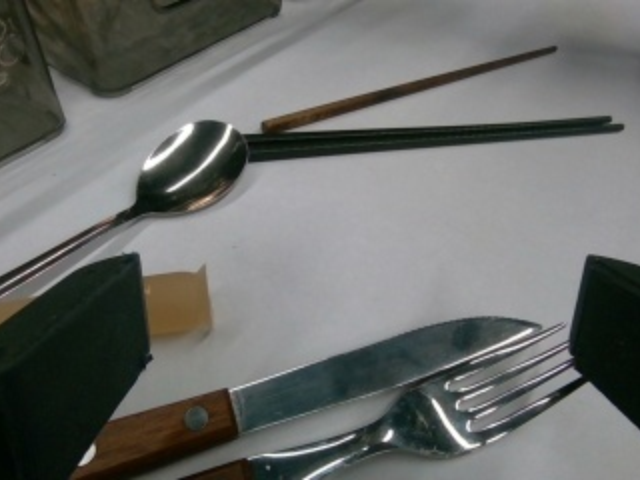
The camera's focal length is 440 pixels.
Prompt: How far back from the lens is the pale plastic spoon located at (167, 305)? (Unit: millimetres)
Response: 129 mm

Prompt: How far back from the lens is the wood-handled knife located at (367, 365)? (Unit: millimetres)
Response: 133 mm

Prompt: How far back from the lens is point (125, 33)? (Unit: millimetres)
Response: 195 mm

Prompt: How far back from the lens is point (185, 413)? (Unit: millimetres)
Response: 115 mm

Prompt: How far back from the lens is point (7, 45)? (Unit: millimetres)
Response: 152 mm

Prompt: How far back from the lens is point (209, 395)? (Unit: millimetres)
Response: 119 mm

